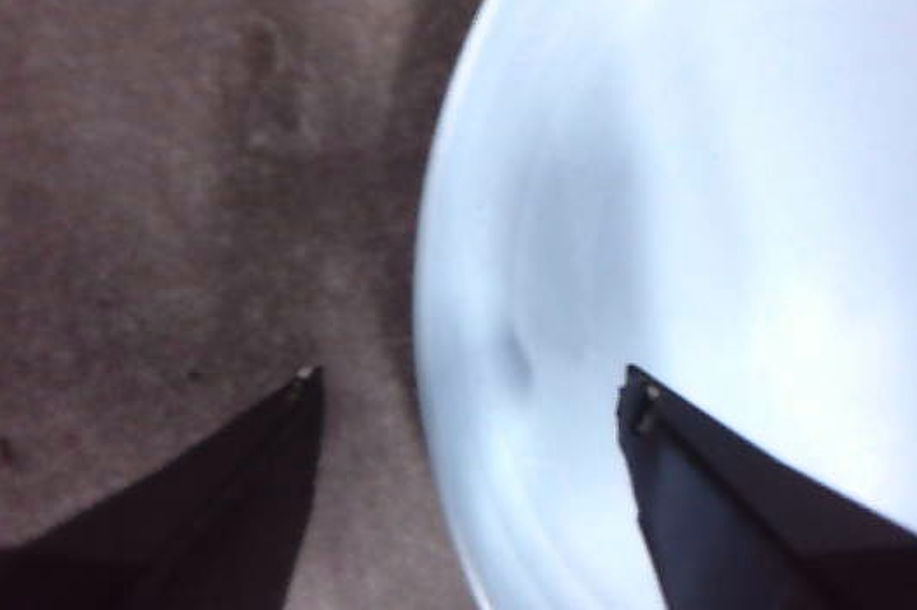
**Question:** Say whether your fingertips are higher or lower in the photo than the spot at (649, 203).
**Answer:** lower

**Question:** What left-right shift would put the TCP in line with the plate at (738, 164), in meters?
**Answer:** right by 0.052 m

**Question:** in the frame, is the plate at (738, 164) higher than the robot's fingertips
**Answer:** yes

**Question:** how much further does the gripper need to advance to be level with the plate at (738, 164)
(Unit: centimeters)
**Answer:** 4.8 cm

